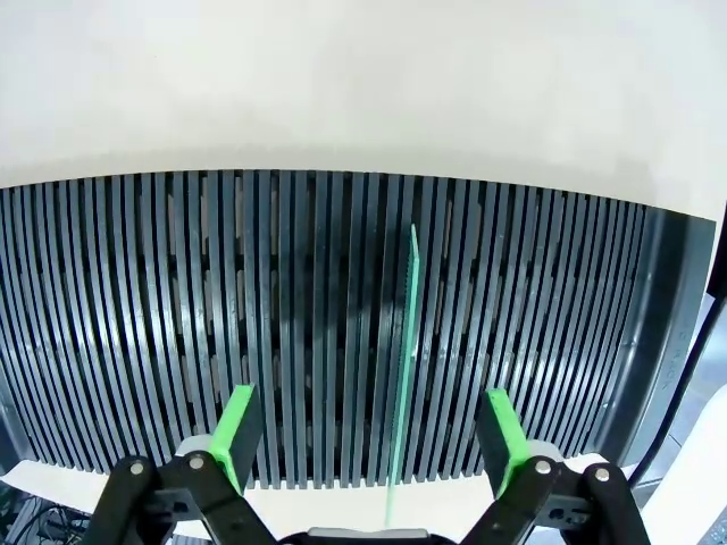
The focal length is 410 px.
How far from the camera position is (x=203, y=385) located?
19.1cm

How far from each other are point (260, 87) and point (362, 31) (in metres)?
0.057

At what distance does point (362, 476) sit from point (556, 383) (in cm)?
13.0

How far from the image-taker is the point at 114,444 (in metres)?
0.198

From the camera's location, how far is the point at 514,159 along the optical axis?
7.87 inches

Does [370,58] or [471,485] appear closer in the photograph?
[370,58]

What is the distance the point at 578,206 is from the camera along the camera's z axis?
191 mm

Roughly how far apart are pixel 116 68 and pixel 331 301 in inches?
6.39

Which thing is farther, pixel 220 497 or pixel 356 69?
pixel 356 69

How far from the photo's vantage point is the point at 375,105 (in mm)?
183

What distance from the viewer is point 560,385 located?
0.222 metres

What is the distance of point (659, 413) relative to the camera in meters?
0.218

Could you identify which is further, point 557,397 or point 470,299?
point 557,397

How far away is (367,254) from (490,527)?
130 millimetres

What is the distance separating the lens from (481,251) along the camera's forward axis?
191mm

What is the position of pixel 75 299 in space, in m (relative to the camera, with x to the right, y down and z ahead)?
(-0.145, 0.008, 0.169)

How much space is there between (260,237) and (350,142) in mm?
63

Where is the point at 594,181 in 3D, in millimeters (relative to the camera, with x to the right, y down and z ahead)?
(137, -61, 210)

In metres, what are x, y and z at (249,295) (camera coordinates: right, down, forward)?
(-0.053, 0.006, 0.182)

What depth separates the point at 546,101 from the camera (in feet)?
0.632

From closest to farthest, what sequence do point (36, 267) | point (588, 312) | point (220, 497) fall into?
point (220, 497) → point (36, 267) → point (588, 312)

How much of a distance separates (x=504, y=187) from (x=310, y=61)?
0.110m

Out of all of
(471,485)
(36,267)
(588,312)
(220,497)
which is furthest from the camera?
(471,485)
